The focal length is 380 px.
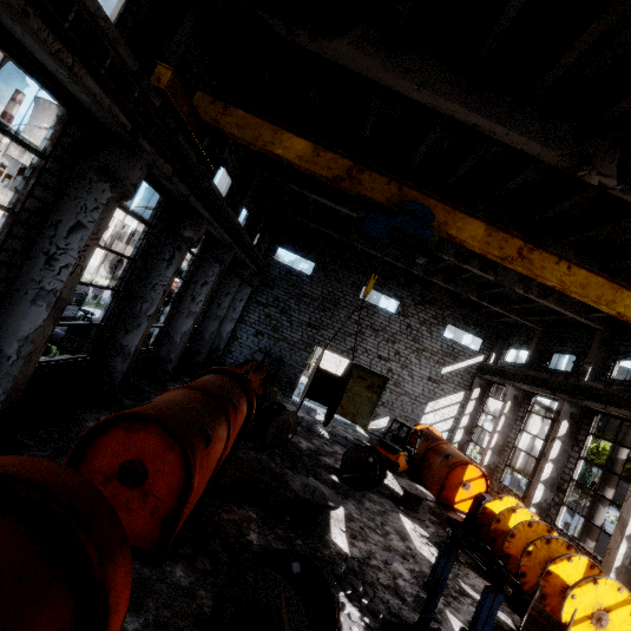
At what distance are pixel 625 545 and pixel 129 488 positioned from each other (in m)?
14.7

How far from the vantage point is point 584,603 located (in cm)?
902

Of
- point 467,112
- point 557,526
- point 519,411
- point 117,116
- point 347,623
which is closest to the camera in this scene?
point 117,116

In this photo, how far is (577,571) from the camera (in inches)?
391

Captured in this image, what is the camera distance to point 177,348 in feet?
52.9

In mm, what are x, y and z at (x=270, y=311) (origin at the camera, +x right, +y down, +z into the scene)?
(-2964, -288, 25529)

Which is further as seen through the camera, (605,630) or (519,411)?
(519,411)

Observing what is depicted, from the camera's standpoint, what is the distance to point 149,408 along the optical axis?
719 centimetres

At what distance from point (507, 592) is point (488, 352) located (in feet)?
69.7

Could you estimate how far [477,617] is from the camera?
21.4 ft

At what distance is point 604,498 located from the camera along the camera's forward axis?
13854 mm

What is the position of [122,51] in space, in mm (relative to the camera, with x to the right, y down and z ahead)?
(-2948, -4053, 5806)

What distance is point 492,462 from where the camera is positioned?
20.8 m

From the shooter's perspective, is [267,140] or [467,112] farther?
[267,140]

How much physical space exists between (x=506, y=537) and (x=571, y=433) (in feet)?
23.7

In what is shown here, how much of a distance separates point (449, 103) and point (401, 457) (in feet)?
50.3

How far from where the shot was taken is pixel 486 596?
21.4 ft

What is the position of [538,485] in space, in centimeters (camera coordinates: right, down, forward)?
(971, 735, 1618)

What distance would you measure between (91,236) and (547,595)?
13.9 m

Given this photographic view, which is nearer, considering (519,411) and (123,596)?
(123,596)

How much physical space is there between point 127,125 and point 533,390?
2034cm

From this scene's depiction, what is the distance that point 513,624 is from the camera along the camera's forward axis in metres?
9.46

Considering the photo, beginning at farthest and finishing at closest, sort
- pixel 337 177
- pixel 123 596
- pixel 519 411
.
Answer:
pixel 519 411 → pixel 337 177 → pixel 123 596
